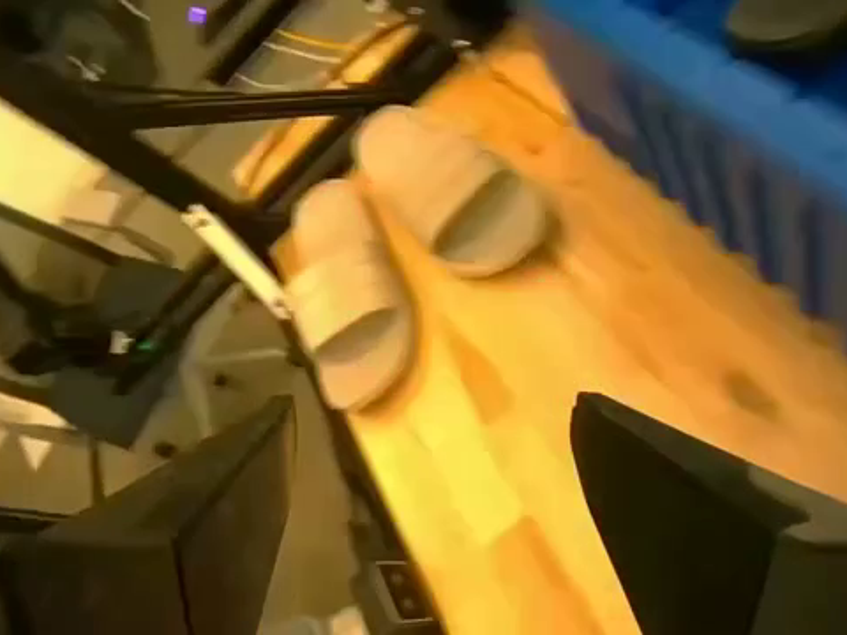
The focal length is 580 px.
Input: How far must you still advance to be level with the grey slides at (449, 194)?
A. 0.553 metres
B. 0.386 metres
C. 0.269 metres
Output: B
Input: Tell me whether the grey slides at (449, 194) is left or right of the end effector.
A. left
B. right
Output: B
